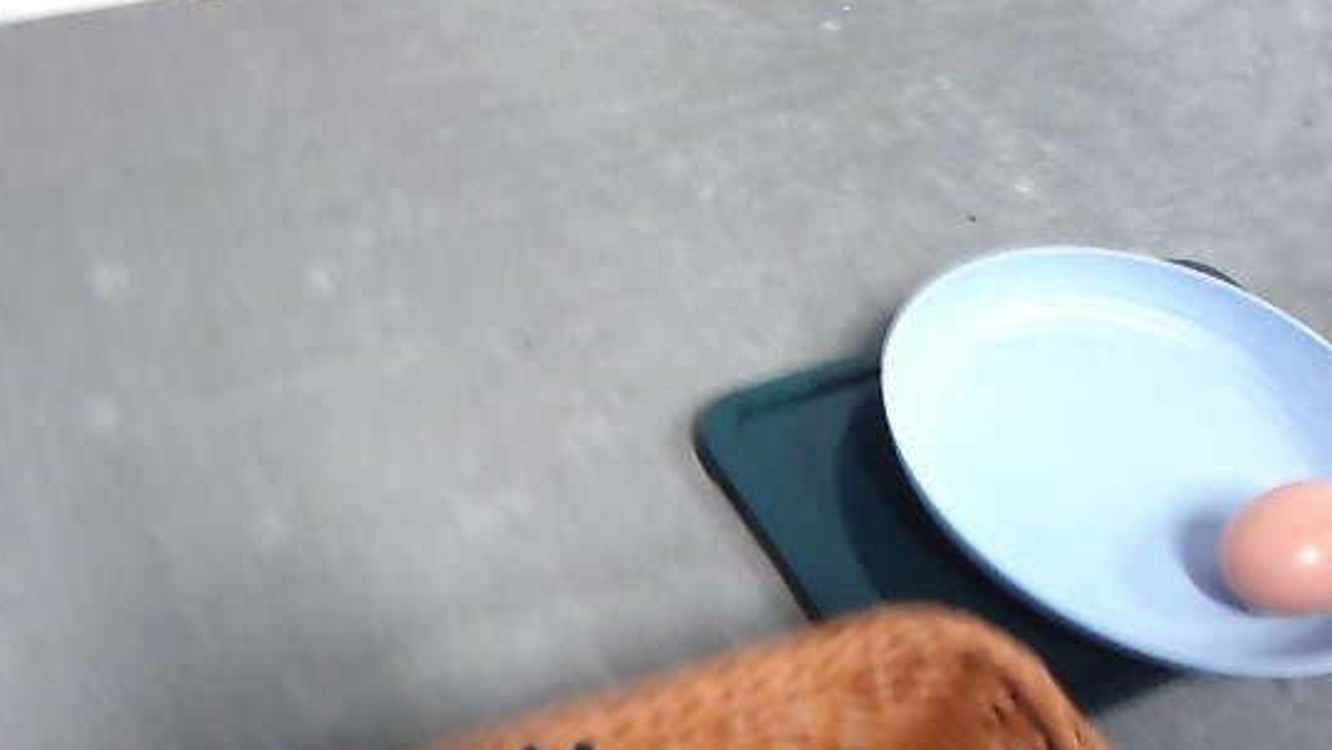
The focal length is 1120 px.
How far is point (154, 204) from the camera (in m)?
0.490
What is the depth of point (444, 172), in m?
0.522
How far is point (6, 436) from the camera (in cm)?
40.6
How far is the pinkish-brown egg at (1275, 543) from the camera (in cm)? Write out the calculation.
Physical size ≈ 4.1 cm
Edge pixels: (1275, 491), (1275, 610)
Apparent size = 610 - 491 = 119 px
Depth = focal length × physical size / apparent size = 1120 × 4.1 / 119 = 38.6 cm
